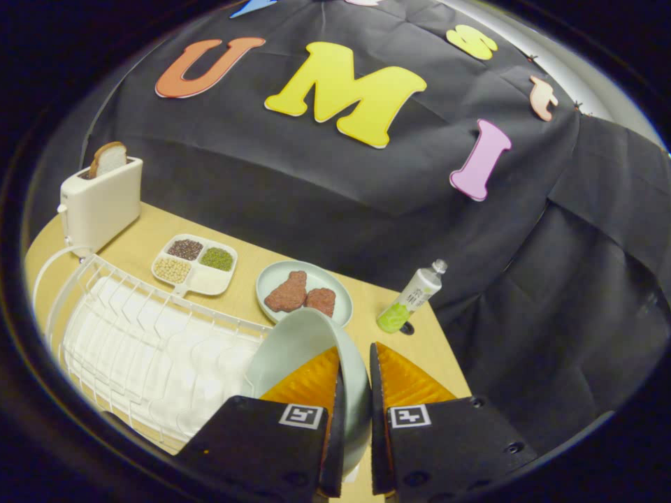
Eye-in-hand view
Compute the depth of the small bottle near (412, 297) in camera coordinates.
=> Roughly 16.1 inches from the viewpoint.
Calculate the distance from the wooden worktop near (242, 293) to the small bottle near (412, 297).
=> About 12.8 inches, straight-line.
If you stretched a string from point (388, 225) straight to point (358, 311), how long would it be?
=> Approximately 11.8 inches.
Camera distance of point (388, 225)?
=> About 24.9 inches.
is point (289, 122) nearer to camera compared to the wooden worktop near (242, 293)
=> no
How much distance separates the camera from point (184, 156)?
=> Around 17.7 inches.
